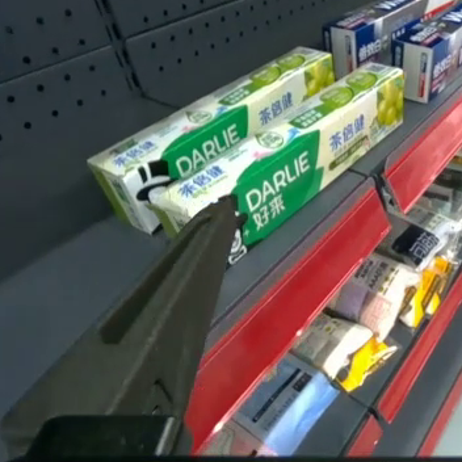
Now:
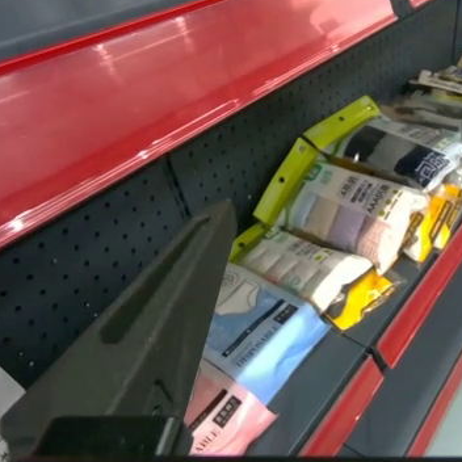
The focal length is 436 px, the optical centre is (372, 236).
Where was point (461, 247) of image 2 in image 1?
[450, 309]
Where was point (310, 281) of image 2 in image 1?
[321, 351]
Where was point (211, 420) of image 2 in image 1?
out of view
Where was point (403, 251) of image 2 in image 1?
[399, 318]
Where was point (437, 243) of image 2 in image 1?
[428, 310]
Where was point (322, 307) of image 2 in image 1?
[332, 375]
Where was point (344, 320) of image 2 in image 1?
[350, 383]
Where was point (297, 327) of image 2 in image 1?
[311, 393]
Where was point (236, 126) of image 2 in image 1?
hidden
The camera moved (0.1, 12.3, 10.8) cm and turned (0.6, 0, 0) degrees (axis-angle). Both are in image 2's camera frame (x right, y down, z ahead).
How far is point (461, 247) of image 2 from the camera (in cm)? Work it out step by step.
In image 1: (450, 309)
Lens distortion: small
Without the rotation = (450, 309) rotated by (-0.6, 0, 0) degrees = (450, 314)
Shift in y = 314 - 247 = 67 px
Pixels from centre = 314 - 236 = 78 px
Depth = (focal length · move down - pixels from centre · move ahead) / shift = (436 · 12.3 - 78 · 10.8) / 67 = (5362.8 - 842.4) / 67 = 4520.4 / 67 = 67.5 cm
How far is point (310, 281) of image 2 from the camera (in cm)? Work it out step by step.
In image 1: (321, 351)
Lens distortion: small
Without the rotation = (321, 351) rotated by (-0.6, 0, 0) degrees = (321, 356)
Shift in y = 356 - 281 = 75 px
Pixels from centre = 356 - 236 = 120 px
Depth = (focal length · move down - pixels from centre · move ahead) / shift = (436 · 12.3 - 120 · 10.8) / 75 = (5362.8 - 1296) / 75 = 4066.8 / 75 = 54.2 cm
